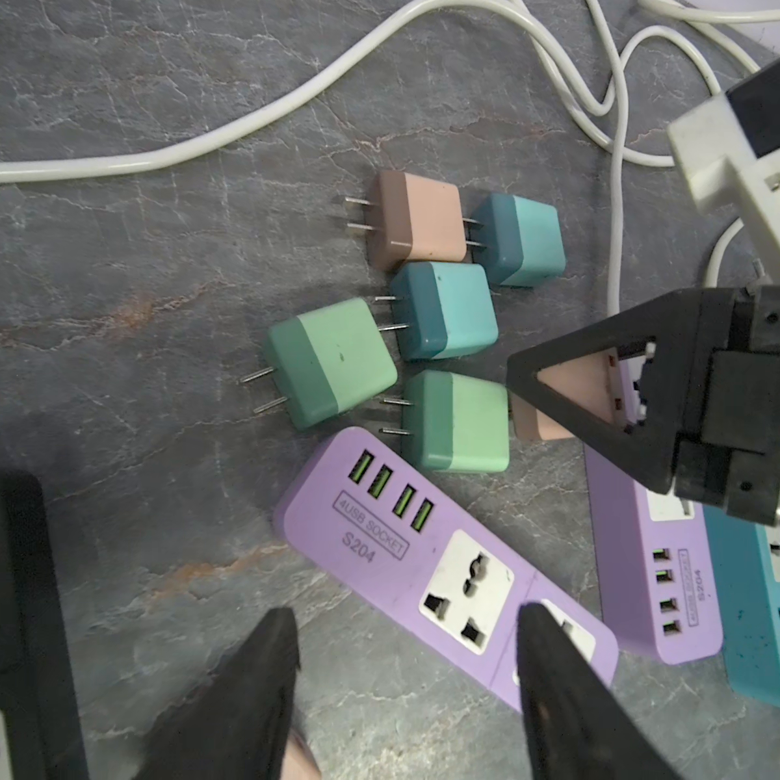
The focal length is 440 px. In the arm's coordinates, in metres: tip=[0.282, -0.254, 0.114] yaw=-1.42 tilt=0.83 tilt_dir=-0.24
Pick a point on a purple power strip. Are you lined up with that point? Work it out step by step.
Purple power strip: at (384, 554)
Where the gripper would land, going straight down: (299, 581)
Offset right in the image ≈ 0.025 m
Offset up in the image ≈ 0.011 m
Image right, in the arm's axes = (cos(yaw), sin(yaw)) = (cos(-1.42), sin(-1.42)) = (0.150, -0.989)
Image up, in the arm's axes = (-sin(yaw), cos(yaw)) = (0.989, 0.150)
Move = offset right * image right + offset up * image up = 0.025 * (0.150, -0.989) + 0.011 * (0.989, 0.150) = (0.015, -0.023) m
Target = tip + move = (0.282, -0.254) + (0.015, -0.023) = (0.297, -0.277) m
Distance to move = sqrt(0.015^2 + (-0.023)^2) = 0.027 m
Lined up (within 0.02 m)? 0.027 >= 0.02, so no
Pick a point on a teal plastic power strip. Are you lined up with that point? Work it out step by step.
Teal plastic power strip: at (778, 648)
Where the gripper would land, going straight down: (299, 581)
Offset right in the image ≈ 0.252 m
Offset up in the image ≈ -0.039 m
Image right, in the arm's axes = (cos(yaw), sin(yaw)) = (cos(-1.42), sin(-1.42)) = (0.150, -0.989)
Image up, in the arm's axes = (-sin(yaw), cos(yaw)) = (0.989, 0.150)
Move = offset right * image right + offset up * image up = 0.252 * (0.150, -0.989) + (-0.039) * (0.989, 0.150) = (-0.001, -0.255) m
Target = tip + move = (0.282, -0.254) + (-0.001, -0.255) = (0.281, -0.509) m
Distance to move = sqrt((-0.001)^2 + (-0.255)^2) = 0.255 m
Lined up (within 0.02 m)? 0.255 >= 0.02, so no
